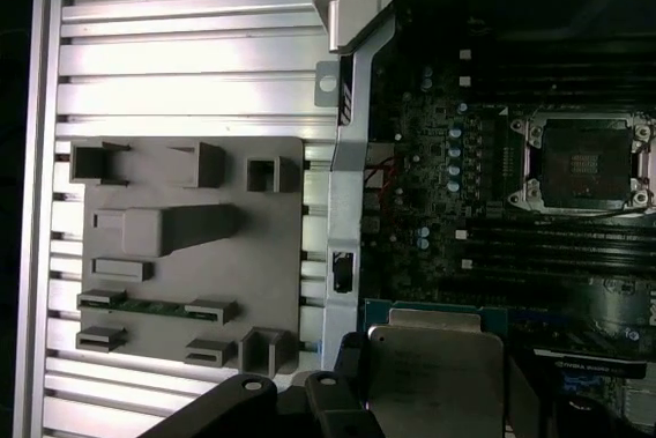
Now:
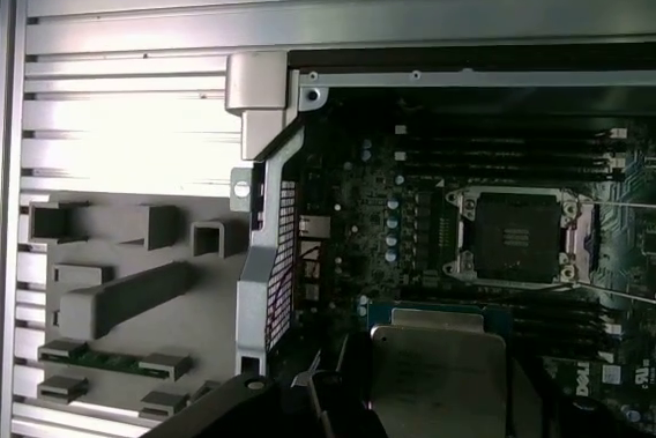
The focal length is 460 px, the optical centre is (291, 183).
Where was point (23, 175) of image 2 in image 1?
[58, 121]
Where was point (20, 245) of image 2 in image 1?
[55, 194]
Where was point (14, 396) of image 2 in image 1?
[47, 350]
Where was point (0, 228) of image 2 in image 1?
[34, 176]
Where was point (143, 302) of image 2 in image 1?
[199, 232]
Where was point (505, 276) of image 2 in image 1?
[573, 204]
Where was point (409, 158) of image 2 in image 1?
[473, 85]
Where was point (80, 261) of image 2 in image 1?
[120, 206]
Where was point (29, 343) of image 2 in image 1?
[63, 295]
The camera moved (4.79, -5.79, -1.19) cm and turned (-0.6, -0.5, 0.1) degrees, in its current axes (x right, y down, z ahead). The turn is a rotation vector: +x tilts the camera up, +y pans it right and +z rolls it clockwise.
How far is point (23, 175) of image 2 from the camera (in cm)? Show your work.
In image 1: (58, 121)
Lens distortion: small
With the camera's turn undone = (58, 121) rotated by (0.6, 0.5, -0.1) degrees = (63, 117)
Parallax in y = 117 - 175 = -58 px
Pixels from centre = 117 - 183 = -66 px
Depth = (focal length × move down - pixels from centre × move ahead) / parallax = (460 × (-5.79) - (-66) × (-1.19)) / (-58) = (-2663.4 - 78.54) / (-58) = -2741.94 / (-58) = 47.3 cm
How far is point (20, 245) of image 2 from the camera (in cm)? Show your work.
In image 1: (55, 194)
Lens distortion: small
With the camera's turn undone = (55, 194) rotated by (0.6, 0.5, -0.1) degrees = (60, 190)
Parallax in y = 190 - 245 = -55 px
Pixels from centre = 190 - 183 = 7 px
Depth = (focal length × move down - pixels from centre × move ahead) / parallax = (460 × (-5.79) - 7 × (-1.19)) / (-55) = (-2663.4 - (-8.33)) / (-55) = -2655.07 / (-55) = 48.3 cm
